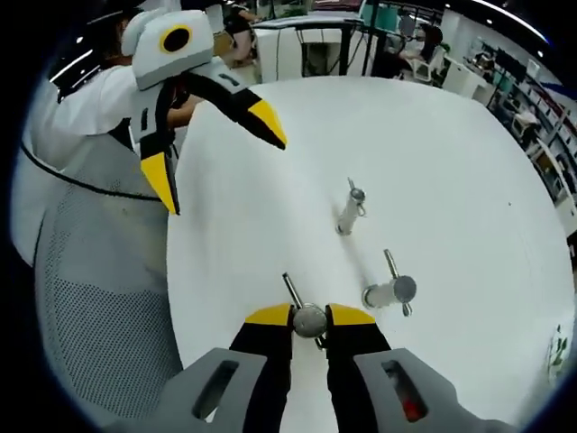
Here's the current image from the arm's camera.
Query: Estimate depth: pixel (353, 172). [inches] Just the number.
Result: 9.3
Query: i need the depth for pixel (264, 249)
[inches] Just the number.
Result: 7.6
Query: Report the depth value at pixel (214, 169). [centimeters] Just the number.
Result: 24.9
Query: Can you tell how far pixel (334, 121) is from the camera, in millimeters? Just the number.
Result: 292
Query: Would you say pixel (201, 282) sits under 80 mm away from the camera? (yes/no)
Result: no
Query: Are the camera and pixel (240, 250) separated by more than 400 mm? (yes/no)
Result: no
